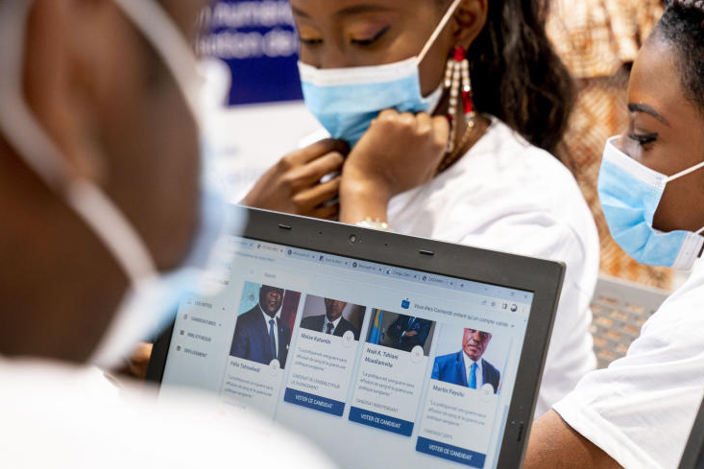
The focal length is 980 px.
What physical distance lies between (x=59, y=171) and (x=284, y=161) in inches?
46.6

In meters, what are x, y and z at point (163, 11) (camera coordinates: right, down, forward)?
(-0.07, -0.08, 0.38)

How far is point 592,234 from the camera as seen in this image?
141cm

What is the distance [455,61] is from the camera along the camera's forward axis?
60.2 inches

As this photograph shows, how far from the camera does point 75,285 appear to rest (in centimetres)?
39

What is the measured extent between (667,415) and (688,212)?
1.31ft

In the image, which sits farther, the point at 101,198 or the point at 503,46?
the point at 503,46

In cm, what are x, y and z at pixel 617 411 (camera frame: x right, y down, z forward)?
(25, 17, 91)

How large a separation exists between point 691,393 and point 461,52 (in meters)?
0.78

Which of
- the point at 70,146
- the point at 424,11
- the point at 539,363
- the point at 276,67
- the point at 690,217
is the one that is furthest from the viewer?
the point at 276,67

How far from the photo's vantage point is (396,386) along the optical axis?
0.85 metres

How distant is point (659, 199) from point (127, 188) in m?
0.97

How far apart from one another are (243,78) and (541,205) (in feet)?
5.39

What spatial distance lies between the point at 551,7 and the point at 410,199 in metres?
0.62

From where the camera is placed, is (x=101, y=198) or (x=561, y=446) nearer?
(x=101, y=198)

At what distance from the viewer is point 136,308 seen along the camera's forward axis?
1.43 ft

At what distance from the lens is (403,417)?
844 millimetres

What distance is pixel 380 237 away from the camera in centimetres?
90

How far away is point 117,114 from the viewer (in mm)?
362

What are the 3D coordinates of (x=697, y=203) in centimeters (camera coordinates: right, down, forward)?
(43, -4, 120)

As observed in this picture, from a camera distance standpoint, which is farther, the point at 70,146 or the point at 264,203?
the point at 264,203

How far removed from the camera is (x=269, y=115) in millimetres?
2963

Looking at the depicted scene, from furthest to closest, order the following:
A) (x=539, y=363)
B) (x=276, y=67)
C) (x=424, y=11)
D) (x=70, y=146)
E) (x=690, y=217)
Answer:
1. (x=276, y=67)
2. (x=424, y=11)
3. (x=690, y=217)
4. (x=539, y=363)
5. (x=70, y=146)
